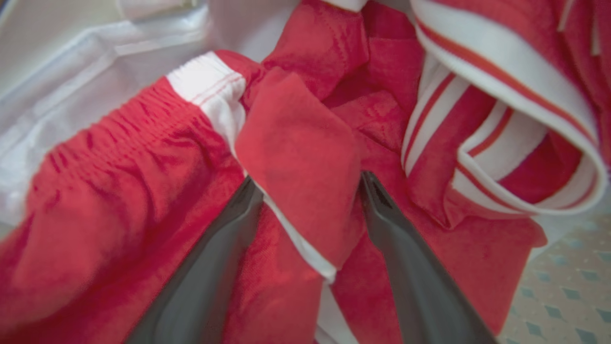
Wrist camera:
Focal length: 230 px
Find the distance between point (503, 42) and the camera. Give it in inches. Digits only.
3.0

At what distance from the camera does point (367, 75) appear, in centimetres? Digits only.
13.8

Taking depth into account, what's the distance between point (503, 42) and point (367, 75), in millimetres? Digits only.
70

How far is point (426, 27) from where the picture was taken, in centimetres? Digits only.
8.3

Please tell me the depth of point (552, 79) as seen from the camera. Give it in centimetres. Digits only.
7.4

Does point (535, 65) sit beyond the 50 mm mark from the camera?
Yes

